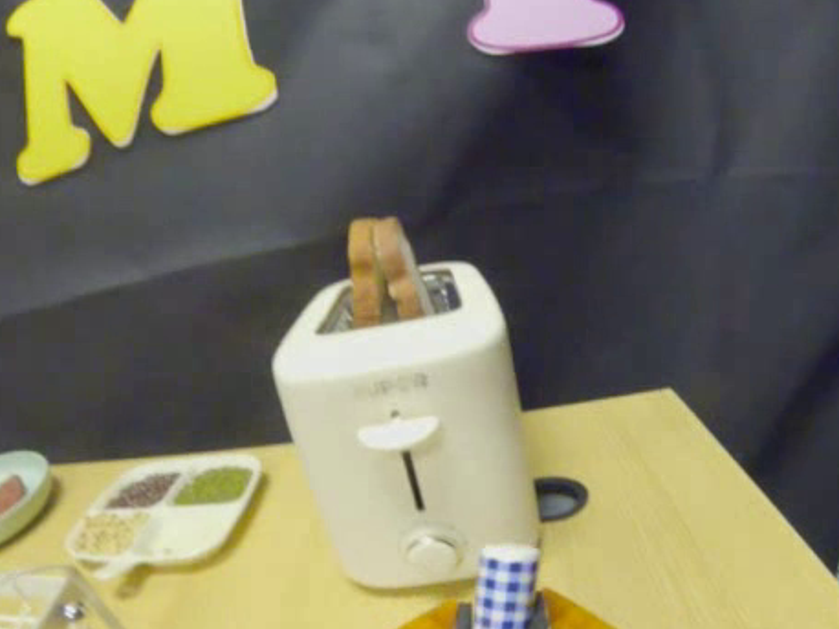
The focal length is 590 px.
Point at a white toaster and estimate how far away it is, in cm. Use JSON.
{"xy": [400, 387], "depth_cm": 27.1}
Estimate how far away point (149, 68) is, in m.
0.477
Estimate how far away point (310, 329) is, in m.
0.332
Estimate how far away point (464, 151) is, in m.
0.551
